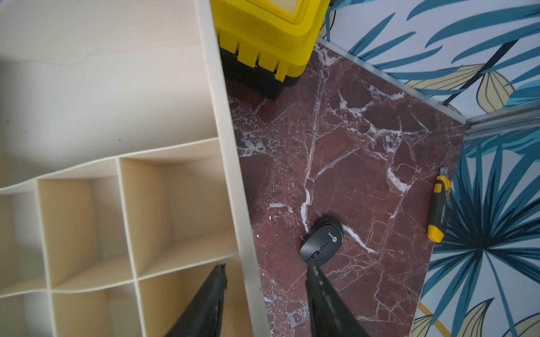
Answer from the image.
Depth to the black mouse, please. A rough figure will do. Around 363 mm.
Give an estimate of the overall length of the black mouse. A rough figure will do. Looks like 98 mm.
